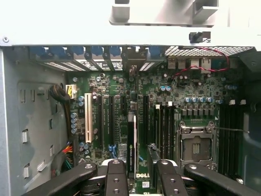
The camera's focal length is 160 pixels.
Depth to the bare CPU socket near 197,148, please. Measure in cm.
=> Its depth is about 29.9 cm.
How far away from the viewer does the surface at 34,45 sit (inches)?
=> The surface at 34,45 sits about 5.4 in away.
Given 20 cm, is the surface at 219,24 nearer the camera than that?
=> no
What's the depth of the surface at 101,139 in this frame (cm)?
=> 28.9 cm or so.
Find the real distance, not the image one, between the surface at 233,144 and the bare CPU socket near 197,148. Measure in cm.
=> Approximately 7.0 cm.
